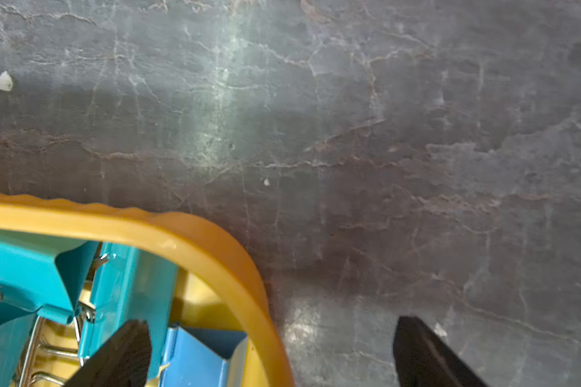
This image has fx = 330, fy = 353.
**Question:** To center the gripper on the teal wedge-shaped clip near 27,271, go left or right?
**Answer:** Looks like left.

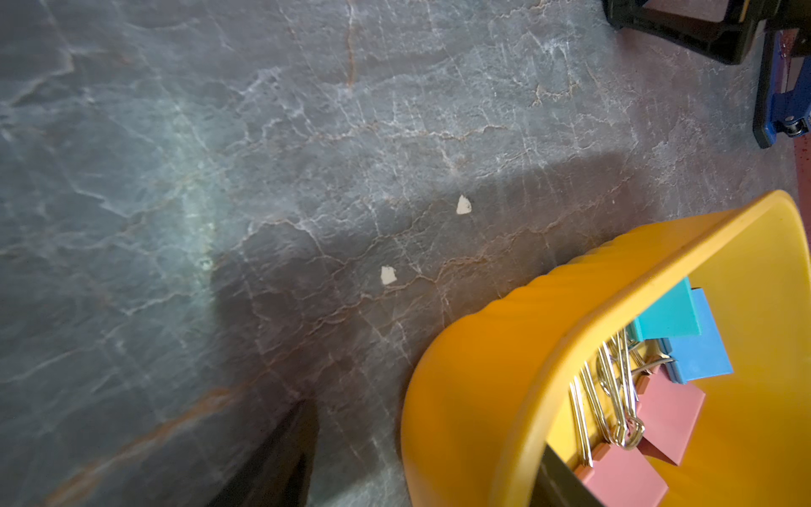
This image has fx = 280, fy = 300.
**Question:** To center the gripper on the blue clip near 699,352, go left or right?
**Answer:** Looks like right.

